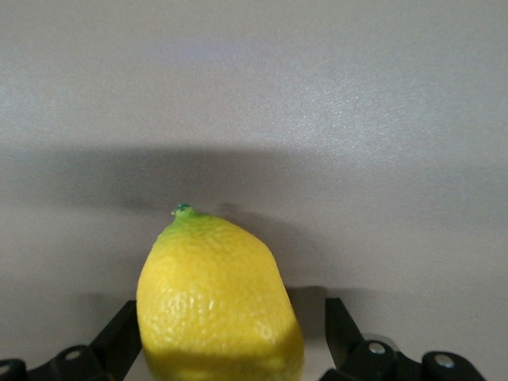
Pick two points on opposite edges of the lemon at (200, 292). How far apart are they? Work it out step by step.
Actual size: about 6.1 cm
Endpoints: (136, 292), (286, 292)
Size in the image = 286 - 136 = 150 px
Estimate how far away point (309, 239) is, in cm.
15.7
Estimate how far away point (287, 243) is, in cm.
15.8
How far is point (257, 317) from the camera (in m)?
0.11
